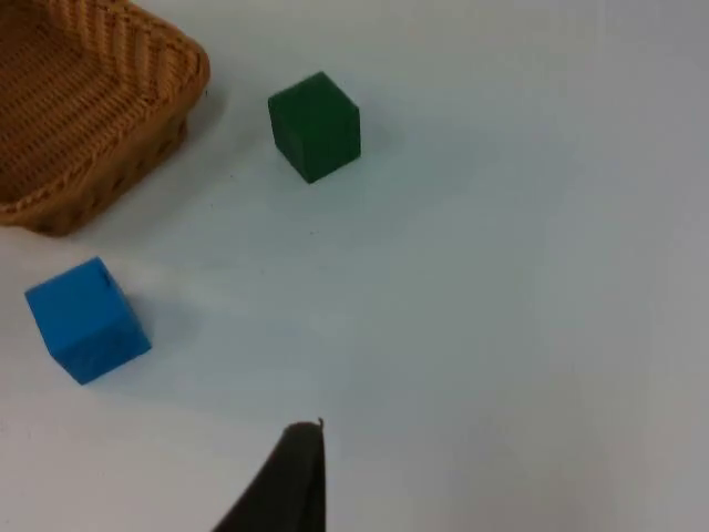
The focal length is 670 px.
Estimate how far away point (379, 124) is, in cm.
53.8
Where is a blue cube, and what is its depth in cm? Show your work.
Location: (86, 320)
Opposite edges: (63, 274), (110, 369)
Span in pixels = √((110 - 63)² + (369 - 274)²) = 106 px
Physical span ≈ 6.6 cm
Distance = focal length · physical span / span in pixels = 670 · 6.6 / 106 = 41.7 cm
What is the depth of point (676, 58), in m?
0.563
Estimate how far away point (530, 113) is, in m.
0.537
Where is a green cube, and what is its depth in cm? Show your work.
Location: (315, 124)
Opposite edges: (295, 84), (338, 168)
Span in pixels = √((338 - 295)² + (168 - 84)²) = 94 px
Physical span ≈ 6.8 cm
Distance = focal length · physical span / span in pixels = 670 · 6.8 / 94 = 48.5 cm
